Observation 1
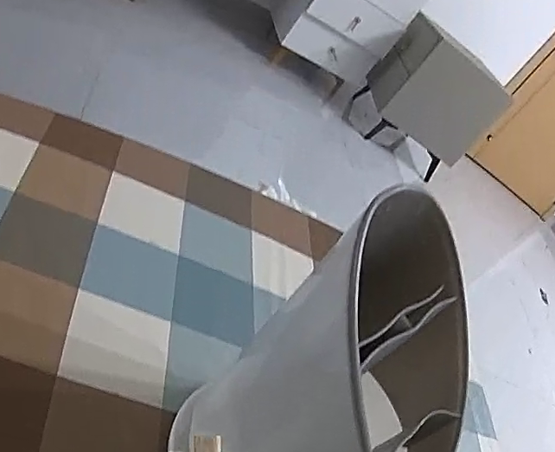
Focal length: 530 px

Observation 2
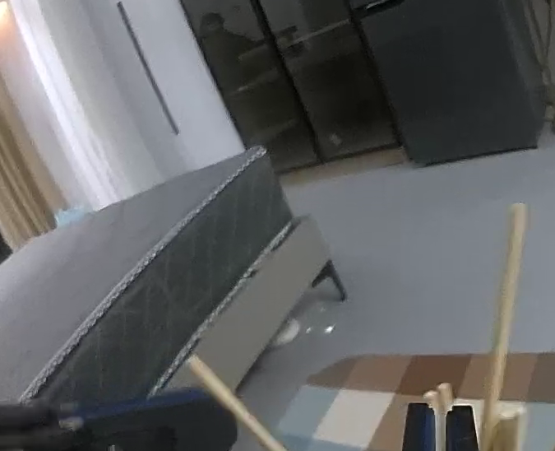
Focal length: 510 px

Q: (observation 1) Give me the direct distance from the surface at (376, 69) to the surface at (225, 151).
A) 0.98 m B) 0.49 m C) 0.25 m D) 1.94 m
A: A
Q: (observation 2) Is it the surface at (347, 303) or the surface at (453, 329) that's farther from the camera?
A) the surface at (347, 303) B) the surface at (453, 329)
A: A
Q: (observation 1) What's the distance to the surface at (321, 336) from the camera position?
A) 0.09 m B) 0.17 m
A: B
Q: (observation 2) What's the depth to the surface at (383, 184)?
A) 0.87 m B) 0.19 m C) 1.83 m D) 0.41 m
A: C
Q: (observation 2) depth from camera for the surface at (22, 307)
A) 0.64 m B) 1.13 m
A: B
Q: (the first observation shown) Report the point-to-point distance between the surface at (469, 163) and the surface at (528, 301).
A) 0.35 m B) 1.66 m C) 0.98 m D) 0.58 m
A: C
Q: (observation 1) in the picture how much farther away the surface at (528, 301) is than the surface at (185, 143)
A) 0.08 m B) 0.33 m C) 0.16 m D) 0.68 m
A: D
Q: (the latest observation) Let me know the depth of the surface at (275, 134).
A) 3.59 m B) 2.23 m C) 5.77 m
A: B
